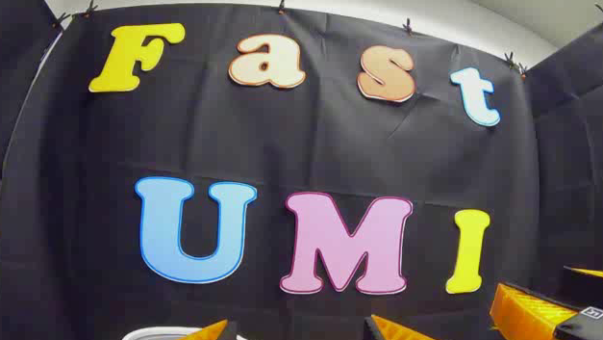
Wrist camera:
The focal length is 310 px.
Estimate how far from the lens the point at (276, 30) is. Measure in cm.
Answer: 90.5 cm or so.
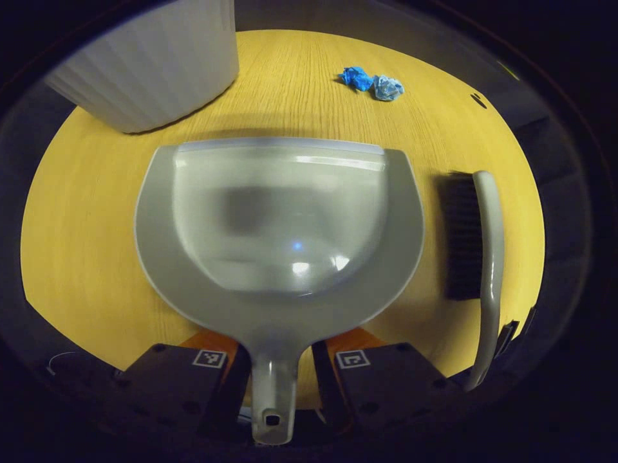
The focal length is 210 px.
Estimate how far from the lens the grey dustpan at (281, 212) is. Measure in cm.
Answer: 14.3 cm or so.
